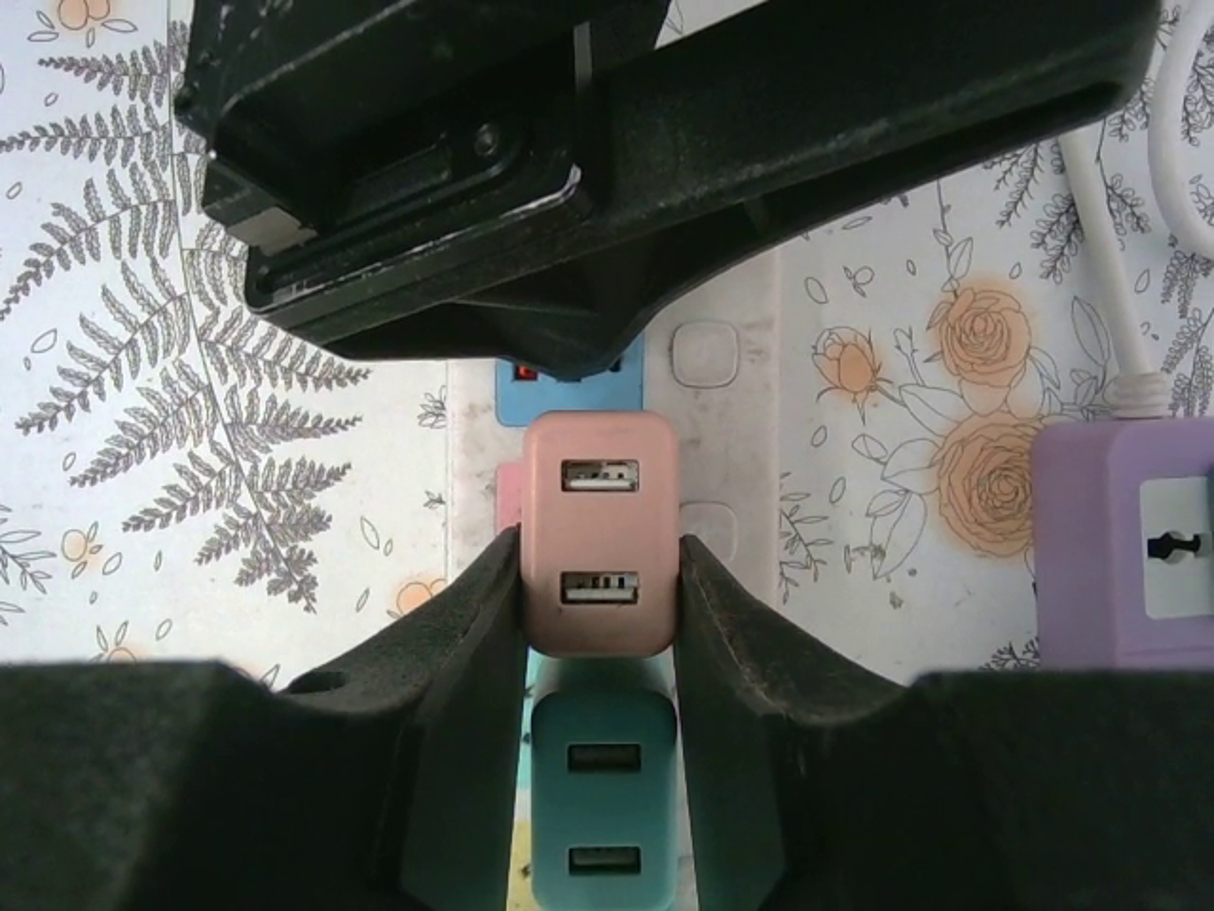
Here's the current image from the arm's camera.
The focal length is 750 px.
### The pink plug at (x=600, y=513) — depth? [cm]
12.1 cm or so.

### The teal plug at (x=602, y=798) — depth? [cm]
12.5 cm or so.

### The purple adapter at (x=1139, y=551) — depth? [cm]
17.8 cm or so.

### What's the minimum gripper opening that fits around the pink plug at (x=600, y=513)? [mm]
25 mm or so.

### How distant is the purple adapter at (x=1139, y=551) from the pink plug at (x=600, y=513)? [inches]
Somewhere around 5.6 in.

